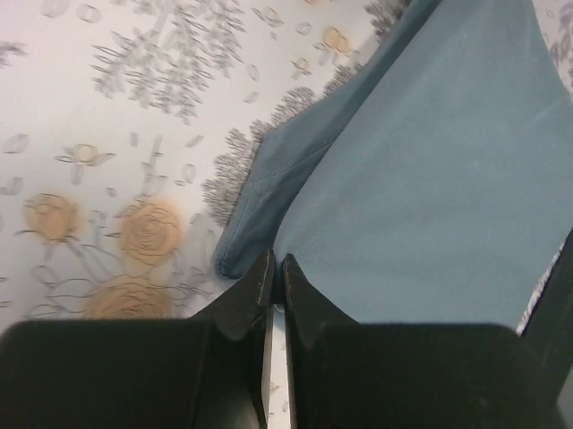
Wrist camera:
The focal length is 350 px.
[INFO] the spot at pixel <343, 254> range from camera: 195 mm
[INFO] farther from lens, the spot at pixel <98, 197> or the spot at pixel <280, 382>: The spot at pixel <280, 382>
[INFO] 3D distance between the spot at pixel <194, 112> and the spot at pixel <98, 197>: 57 mm
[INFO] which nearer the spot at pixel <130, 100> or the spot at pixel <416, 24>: The spot at pixel <130, 100>
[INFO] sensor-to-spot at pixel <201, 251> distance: 175 mm
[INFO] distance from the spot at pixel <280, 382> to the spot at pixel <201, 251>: 98 mm
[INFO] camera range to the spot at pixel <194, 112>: 163 mm
